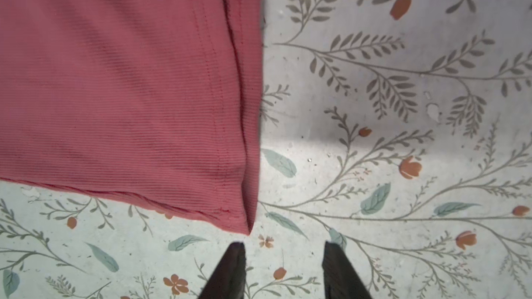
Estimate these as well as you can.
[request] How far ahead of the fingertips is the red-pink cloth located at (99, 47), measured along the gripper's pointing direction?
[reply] Still 7.5 centimetres.
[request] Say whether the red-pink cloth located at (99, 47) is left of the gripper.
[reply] Yes.
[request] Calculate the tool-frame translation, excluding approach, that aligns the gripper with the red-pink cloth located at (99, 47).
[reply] Move 9.9 centimetres to the left and 5.8 centimetres up.
